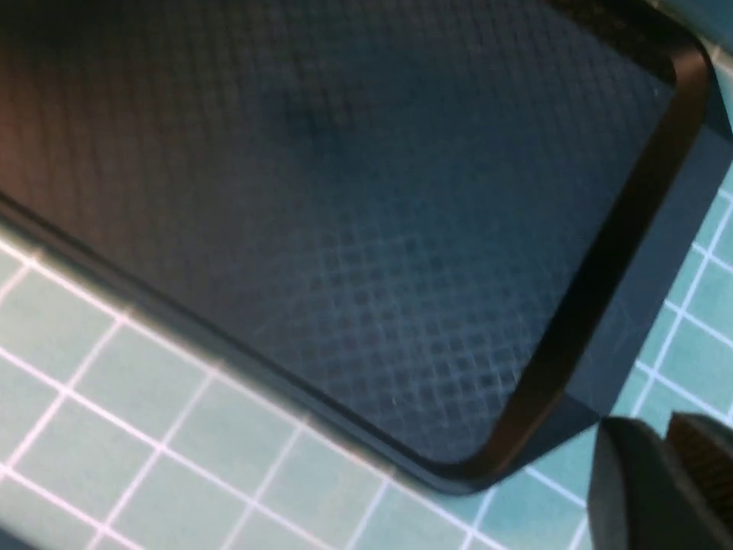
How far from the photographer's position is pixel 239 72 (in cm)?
36.3

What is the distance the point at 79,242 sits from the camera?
1.082ft

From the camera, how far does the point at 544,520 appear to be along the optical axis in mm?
332

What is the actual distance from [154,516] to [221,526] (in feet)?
0.094

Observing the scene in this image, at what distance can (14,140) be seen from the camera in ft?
1.106

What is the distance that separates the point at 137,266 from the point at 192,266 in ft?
0.080

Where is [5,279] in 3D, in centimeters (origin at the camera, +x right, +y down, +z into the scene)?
(-16.2, 0.2, 32.3)

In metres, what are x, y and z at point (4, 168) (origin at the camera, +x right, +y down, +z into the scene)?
(-0.167, -0.049, 0.333)

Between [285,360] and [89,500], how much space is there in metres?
0.102

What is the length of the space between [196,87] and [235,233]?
0.259 feet

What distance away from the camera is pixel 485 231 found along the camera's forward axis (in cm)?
36.1

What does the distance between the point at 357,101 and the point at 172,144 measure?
97mm

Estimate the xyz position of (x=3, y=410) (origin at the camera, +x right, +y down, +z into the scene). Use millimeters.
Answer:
(-157, 59, 309)

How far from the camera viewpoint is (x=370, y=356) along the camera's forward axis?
33.7cm

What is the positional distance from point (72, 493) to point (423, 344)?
6.68 inches

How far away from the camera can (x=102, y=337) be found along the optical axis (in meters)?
0.323

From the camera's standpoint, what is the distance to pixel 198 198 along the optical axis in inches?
13.51

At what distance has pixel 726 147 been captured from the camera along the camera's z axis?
1.194 feet
